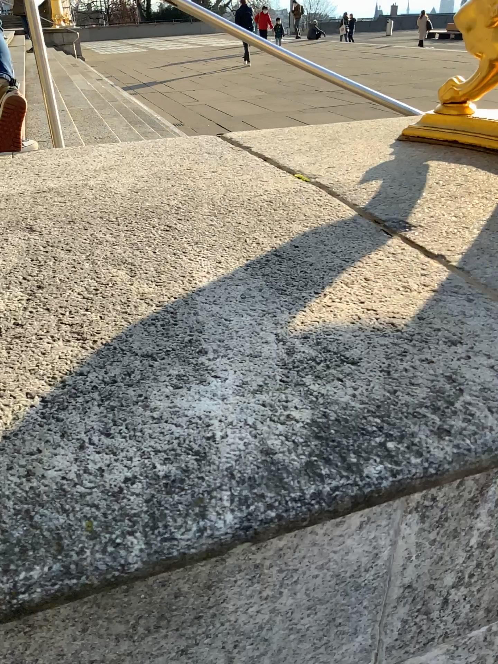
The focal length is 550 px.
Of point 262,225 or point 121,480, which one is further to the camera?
point 262,225

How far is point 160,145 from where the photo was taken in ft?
4.98

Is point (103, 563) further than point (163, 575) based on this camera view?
No

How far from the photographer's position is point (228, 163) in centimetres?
129

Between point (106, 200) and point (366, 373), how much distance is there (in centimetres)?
68

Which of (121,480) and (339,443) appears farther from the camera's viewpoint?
(339,443)

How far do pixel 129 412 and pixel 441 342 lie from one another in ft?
1.12

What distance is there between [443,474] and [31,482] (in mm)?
340

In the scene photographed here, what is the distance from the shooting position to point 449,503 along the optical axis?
704 mm

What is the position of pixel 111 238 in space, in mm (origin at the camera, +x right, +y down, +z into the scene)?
(-213, -135, 860)

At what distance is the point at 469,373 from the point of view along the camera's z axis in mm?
559

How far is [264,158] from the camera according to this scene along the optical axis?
53.0 inches

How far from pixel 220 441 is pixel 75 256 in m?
0.45

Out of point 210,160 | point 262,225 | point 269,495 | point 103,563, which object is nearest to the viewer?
point 103,563

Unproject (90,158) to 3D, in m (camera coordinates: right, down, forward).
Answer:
(-0.40, -0.42, 1.39)

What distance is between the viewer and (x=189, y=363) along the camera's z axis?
58cm

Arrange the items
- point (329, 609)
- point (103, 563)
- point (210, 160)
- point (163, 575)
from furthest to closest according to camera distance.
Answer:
point (210, 160) → point (329, 609) → point (163, 575) → point (103, 563)

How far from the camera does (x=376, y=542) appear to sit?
69cm

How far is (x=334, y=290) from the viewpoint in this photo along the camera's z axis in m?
0.70

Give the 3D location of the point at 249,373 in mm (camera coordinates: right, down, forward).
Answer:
(1, 50, 559)

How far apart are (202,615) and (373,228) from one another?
2.00ft

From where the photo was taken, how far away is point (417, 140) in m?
1.47

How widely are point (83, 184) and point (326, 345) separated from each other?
77 centimetres
